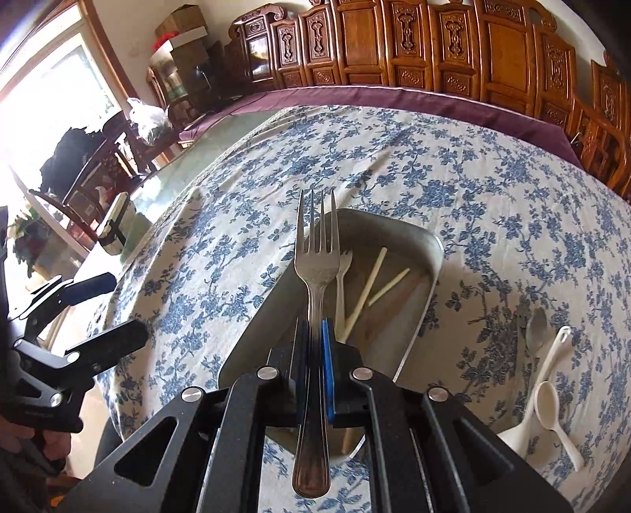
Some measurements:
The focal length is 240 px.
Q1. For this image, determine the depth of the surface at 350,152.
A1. Approx. 38.6 centimeters

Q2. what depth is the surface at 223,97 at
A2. Approx. 127.9 centimeters

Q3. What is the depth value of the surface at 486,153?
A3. Approx. 31.4 centimeters

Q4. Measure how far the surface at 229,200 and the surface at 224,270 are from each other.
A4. Approx. 15.1 centimeters

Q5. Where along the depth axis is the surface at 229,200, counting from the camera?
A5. Approx. 39.1 centimeters

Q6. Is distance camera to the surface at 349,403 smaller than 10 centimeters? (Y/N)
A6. Y

